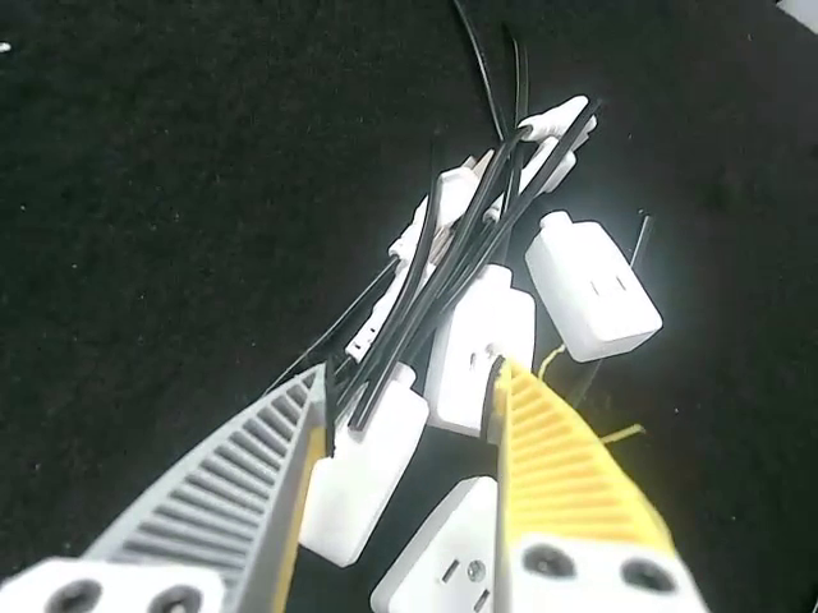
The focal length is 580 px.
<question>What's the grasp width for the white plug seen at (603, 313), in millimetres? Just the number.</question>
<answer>32</answer>
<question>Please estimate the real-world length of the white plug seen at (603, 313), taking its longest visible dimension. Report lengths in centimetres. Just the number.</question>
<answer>5.5</answer>
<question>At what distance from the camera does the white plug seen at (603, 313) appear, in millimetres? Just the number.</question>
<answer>195</answer>
